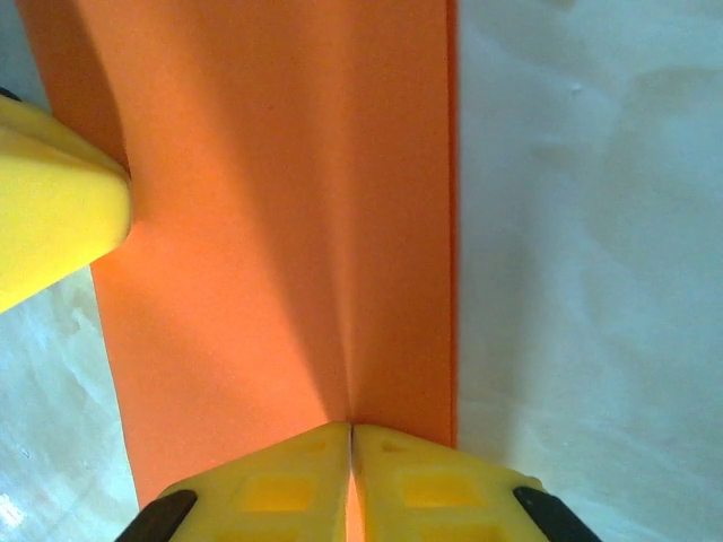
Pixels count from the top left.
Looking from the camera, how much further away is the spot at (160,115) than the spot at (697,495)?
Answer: Depth difference is 2.5 cm.
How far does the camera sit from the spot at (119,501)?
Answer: I'd estimate 15.7 cm.
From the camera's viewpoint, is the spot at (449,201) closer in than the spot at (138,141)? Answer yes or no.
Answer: Yes
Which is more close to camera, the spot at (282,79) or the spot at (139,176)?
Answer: Should be the spot at (282,79).
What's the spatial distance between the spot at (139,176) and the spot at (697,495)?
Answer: Looks like 11.6 cm.
